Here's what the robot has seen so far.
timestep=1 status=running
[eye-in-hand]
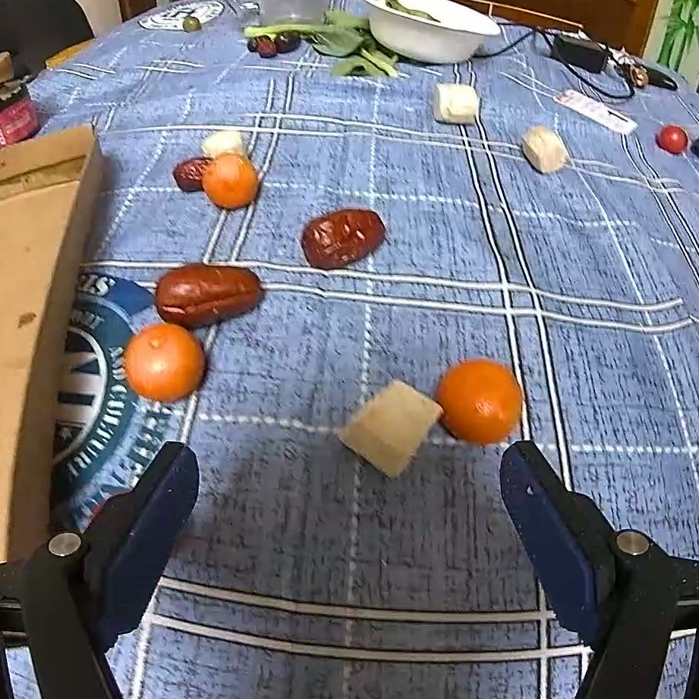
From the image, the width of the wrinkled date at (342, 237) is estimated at 0.03 metres.
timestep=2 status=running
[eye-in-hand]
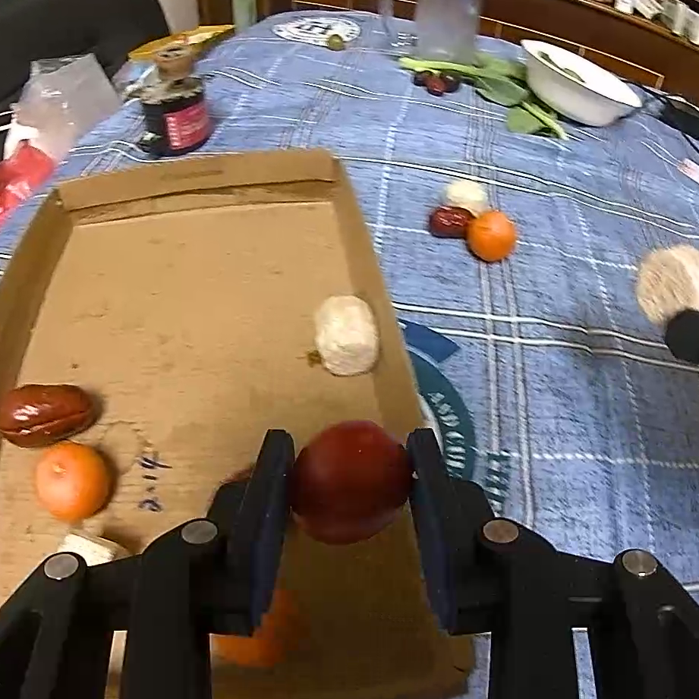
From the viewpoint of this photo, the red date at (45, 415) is 0.17 metres away.
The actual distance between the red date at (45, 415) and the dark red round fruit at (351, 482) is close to 0.15 metres.
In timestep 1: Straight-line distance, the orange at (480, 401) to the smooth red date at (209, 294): 0.12 metres.
